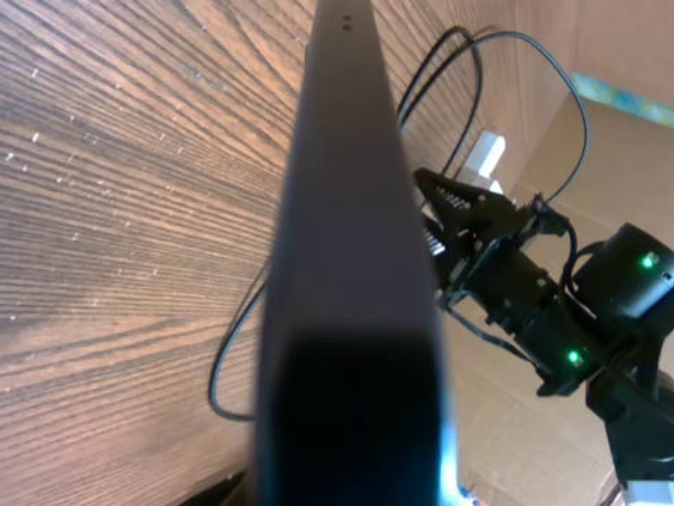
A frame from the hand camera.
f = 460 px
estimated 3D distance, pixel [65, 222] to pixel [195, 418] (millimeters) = 224
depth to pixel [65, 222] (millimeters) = 193
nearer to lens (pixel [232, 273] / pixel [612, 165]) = pixel [232, 273]
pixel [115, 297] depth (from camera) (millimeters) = 235
